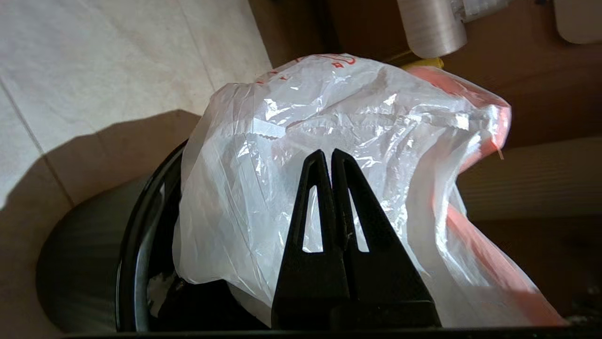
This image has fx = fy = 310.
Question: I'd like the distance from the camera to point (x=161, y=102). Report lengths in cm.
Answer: 49.7 cm

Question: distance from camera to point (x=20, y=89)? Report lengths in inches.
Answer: 13.9 in

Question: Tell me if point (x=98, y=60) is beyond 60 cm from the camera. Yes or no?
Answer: no

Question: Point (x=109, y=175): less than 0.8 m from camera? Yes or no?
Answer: yes

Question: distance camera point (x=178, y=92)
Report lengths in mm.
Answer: 525 mm

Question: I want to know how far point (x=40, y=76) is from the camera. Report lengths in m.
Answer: 0.370 m

